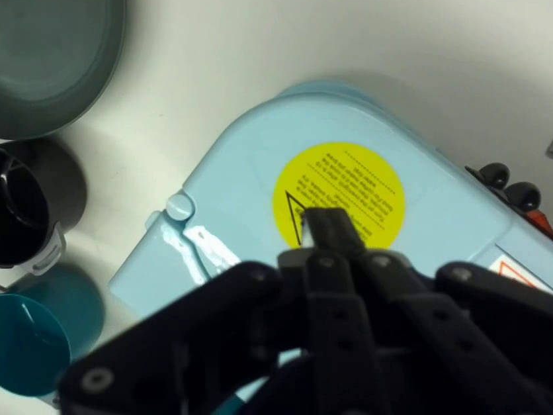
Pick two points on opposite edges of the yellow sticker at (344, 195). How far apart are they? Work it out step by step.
Actual size ≈ 6.4 cm
Opposite edges: (273, 195), (403, 195)
Size in the image = 403 - 273 = 130 px
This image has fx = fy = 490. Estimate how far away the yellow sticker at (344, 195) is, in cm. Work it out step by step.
Depth = focal length · actual size / size in the image = 490 · 6.4 / 130 = 24.1 cm
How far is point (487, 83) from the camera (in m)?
0.41
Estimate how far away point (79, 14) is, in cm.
46.3
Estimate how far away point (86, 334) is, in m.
0.49
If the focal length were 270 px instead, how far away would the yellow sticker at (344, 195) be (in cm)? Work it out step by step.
Depth = focal length · actual size / size in the image = 270 · 6.4 / 130 = 13.3 cm
